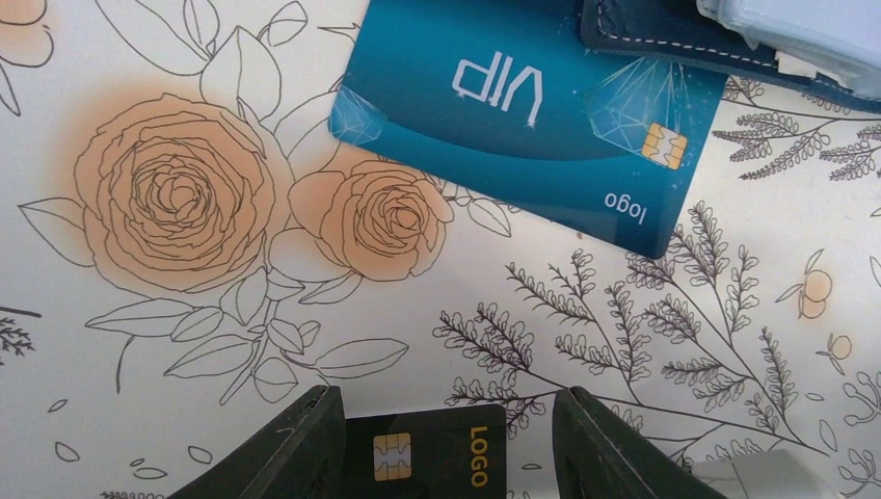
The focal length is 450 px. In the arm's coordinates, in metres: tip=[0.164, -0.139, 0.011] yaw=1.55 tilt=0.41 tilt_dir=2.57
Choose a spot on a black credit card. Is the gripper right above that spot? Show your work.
Black credit card: pixel (423, 454)
Going straight down, the gripper lands at: (442, 394)
Gap right in the image ≈ -0.005 m
Gap up in the image ≈ -0.014 m
Image right, in the arm's axes = (cos(yaw), sin(yaw)) = (cos(1.55), sin(1.55)) = (0.021, 1.000)
Image up, in the arm's axes = (-sin(yaw), cos(yaw)) = (-1.000, 0.021)
Move = gap right × image right + gap up × image up = -0.005 × (0.021, 1.000) + (-0.014) × (-1.000, 0.021) = (0.014, -0.005) m
Target = tip + move = (0.164, -0.139) + (0.014, -0.005) = (0.178, -0.144) m
Length of the move = √(0.014² + (-0.005)²) = 0.015 m
Lined up (within 0.02 m)? 0.015 < 0.02, so yes
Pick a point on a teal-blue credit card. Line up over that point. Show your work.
Teal-blue credit card: pixel (561, 127)
Going straight down, the gripper lands at: (442, 394)
Gap right in the image ≈ 0.029 m
Gap up in the image ≈ 0.061 m
Image right, in the arm's axes = (cos(yaw), sin(yaw)) = (cos(1.55), sin(1.55)) = (0.021, 1.000)
Image up, in the arm's axes = (-sin(yaw), cos(yaw)) = (-1.000, 0.021)
Move = gap right × image right + gap up × image up = 0.029 × (0.021, 1.000) + 0.061 × (-1.000, 0.021) = (-0.060, 0.030) m
Target = tip + move = (0.164, -0.139) + (-0.060, 0.030) = (0.104, -0.109) m
Length of the move = √((-0.060)² + 0.030²) = 0.067 m
Already lined up (within 0.02 m)? 0.067 ≥ 0.02, so no
